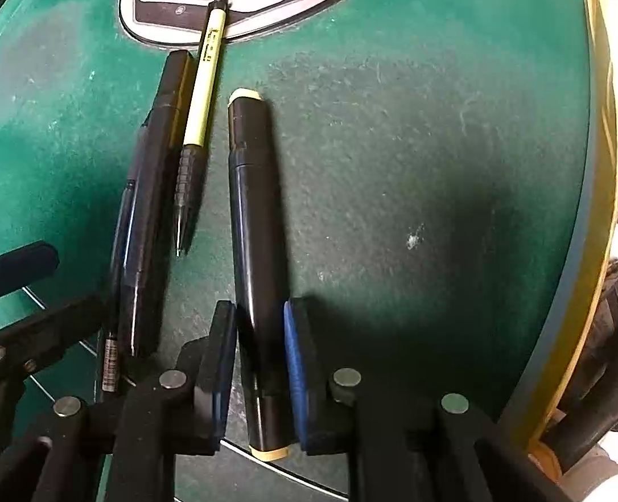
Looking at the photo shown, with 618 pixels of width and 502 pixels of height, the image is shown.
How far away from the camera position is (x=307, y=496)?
12.1 cm

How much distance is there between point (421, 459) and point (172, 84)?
0.579ft

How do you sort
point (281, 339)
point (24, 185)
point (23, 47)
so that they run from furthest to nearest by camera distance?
point (23, 47) → point (24, 185) → point (281, 339)

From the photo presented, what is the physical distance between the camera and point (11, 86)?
0.192m

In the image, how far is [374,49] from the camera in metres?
0.143

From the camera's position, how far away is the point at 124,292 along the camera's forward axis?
0.131 metres

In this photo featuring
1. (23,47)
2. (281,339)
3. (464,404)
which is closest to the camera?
(464,404)

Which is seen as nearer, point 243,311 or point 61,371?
point 243,311

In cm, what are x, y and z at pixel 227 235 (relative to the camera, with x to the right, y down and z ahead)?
(-3.3, -0.6, 14.1)

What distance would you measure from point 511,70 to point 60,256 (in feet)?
0.824

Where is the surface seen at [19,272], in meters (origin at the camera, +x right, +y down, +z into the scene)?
(-0.130, 0.013, 0.119)

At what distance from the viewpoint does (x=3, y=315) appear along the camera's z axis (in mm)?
157

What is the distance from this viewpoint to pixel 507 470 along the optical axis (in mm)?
53

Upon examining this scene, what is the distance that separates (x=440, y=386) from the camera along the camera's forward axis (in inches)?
4.74

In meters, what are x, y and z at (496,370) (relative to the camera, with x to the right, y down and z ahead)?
(0.074, 0.048, 0.118)

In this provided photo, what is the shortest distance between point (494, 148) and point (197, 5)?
0.596 feet

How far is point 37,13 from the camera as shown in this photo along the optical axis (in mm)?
207

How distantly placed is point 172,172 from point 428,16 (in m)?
0.150

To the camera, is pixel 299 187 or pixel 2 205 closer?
pixel 299 187

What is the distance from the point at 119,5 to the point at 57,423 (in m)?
0.264

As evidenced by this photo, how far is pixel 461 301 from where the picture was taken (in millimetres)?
124

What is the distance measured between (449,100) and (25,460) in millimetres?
184
